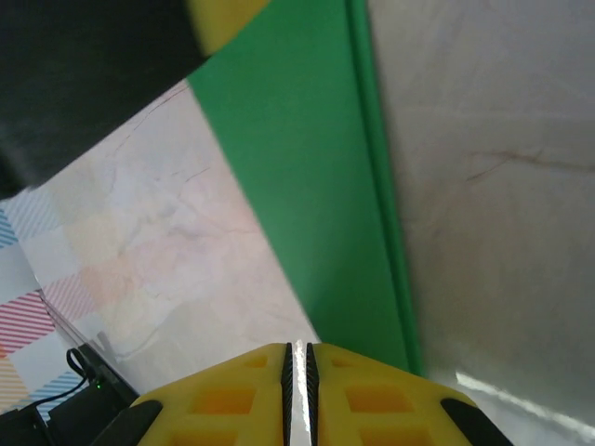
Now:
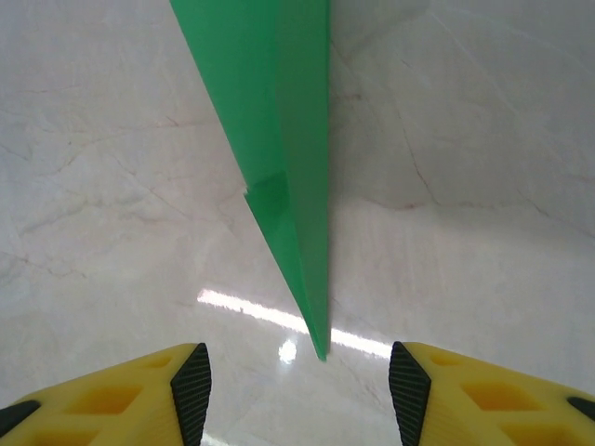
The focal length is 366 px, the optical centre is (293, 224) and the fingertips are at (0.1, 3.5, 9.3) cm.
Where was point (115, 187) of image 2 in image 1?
[153, 200]
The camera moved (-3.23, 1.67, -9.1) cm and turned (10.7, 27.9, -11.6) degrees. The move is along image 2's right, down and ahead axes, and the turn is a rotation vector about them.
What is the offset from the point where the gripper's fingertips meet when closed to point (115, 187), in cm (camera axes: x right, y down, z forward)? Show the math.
In image 1: (153, 200)
Lens distortion: small
With the camera's turn undone = (153, 200) rotated by (-10.7, -27.9, 11.6) degrees = (-119, 211)
Disparity in x = -119 - 115 = -234 px
Pixels from centre = -119 - 293 = -412 px
Depth = (focal length · move right - pixels from centre · move ahead) / disparity = (366 · (-3.23) - (-412) · (-9.1)) / (-234) = (-1182.18 - 3749.2) / (-234) = -4931.38 / (-234) = 21.1 cm
Right of the camera = (x - centre x) · depth / focal length = (115 - 293) · 21.1 / 366 = -10.3 cm
Down from the camera = (y - centre y) · depth / focal length = (187 - 224) · 21.1 / 366 = -2.1 cm
From the fingertips = (right, down, depth) - fingertips = (-10.3, -2.1, 21.1) - (0.1, 3.5, 9.3) = (-10.4, -5.6, 11.8) cm
Between the fingers? no
